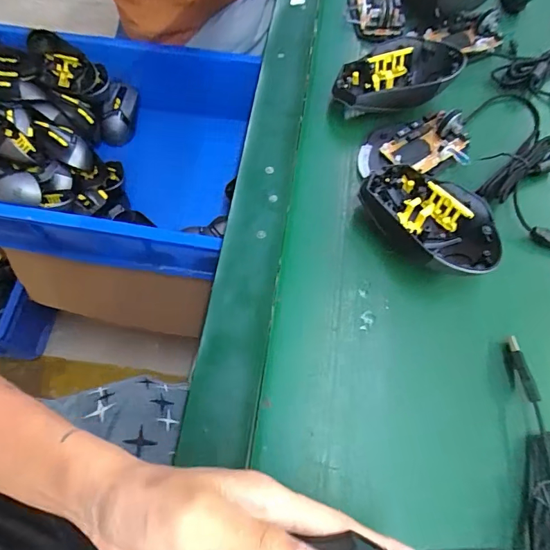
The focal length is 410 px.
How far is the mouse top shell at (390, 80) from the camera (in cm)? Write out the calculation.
Edge pixels: (331, 95), (464, 55)
Physical size ~ 13.5 cm
Apparent size = sqrt((464 - 331)**2 + (95 - 55)**2) = 139 px
Distance = focal length * physical size / apparent size = 410 * 13.5 / 139 = 39.8 cm
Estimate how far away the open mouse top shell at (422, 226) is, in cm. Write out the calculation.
Edge pixels: (358, 192), (502, 249)
Physical size ~ 12.7 cm
Apparent size = sqrt((502 - 358)**2 + (249 - 192)**2) = 155 px
Distance = focal length * physical size / apparent size = 410 * 12.7 / 155 = 33.6 cm
